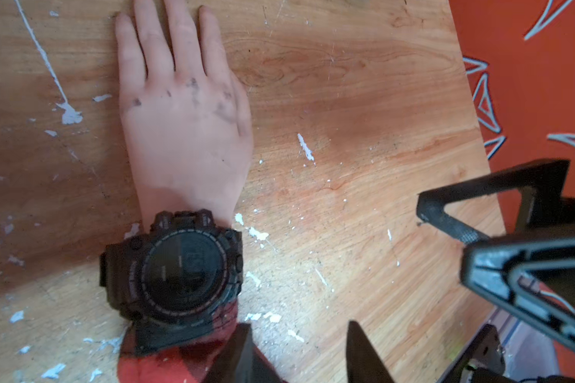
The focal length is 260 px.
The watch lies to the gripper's left.
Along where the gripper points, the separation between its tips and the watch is 3 centimeters.
